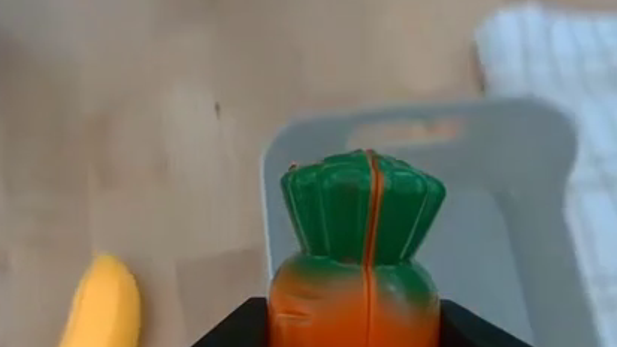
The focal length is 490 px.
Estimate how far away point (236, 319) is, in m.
0.094
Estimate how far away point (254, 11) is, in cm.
31.3
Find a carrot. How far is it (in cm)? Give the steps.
Location: (353, 298)
Edges: (271, 326), (436, 333)
Span in the image = sqrt((436 - 271)**2 + (333 - 326)**2) = 165 px
Actual span ~ 3.0 cm
Depth = focal length * actual span / span in the image = 490 * 3.0 / 165 = 8.9 cm
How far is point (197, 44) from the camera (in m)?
0.306
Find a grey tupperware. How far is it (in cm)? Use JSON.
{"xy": [496, 253], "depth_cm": 26.2}
